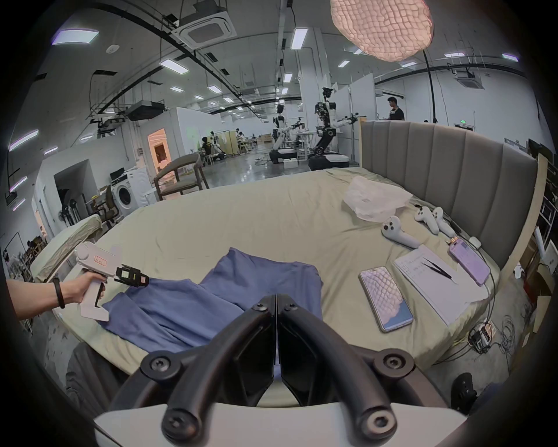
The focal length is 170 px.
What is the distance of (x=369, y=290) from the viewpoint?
29.1 cm

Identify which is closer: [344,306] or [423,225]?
[344,306]

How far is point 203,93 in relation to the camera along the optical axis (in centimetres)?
563.2

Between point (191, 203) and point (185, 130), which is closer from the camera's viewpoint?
point (191, 203)

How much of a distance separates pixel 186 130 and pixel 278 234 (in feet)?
26.14

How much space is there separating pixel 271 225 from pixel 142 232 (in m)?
0.70

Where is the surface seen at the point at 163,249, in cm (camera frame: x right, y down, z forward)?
(-42.8, 9.6, 51.2)

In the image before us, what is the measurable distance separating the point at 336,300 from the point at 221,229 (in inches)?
18.07

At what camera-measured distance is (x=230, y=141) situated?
664.8 centimetres

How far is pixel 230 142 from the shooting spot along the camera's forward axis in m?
6.66

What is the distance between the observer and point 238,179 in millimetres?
3345

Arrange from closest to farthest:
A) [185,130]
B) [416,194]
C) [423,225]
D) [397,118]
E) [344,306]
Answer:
[344,306] → [423,225] → [416,194] → [397,118] → [185,130]

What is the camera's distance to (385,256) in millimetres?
363

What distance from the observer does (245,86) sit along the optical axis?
19.935ft

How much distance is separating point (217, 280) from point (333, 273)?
273 millimetres

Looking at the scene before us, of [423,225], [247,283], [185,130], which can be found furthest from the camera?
[185,130]

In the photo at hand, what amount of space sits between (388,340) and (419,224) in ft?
1.44

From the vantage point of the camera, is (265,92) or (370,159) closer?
(370,159)

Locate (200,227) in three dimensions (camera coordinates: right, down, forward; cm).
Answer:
(-32.2, 1.3, 62.4)

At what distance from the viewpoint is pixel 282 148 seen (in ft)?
13.29

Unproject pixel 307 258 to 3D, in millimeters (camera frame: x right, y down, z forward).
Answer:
(72, 87, 409)

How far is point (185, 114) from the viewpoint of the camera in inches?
218.66

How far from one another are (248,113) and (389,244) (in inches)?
324.37
